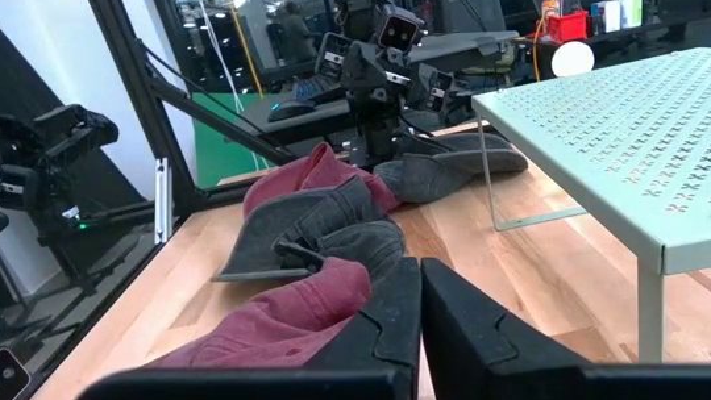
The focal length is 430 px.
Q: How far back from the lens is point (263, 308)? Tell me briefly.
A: The range from the camera to point (263, 308) is 0.324 meters.
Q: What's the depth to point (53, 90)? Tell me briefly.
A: Point (53, 90) sits 2.761 meters from the camera.
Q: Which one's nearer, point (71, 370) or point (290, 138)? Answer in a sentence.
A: When point (71, 370) and point (290, 138) are compared by distance to the camera, the closer is point (71, 370).
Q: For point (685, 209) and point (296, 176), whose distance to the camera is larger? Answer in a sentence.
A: Of point (685, 209) and point (296, 176), the one farther from the camera is point (296, 176).
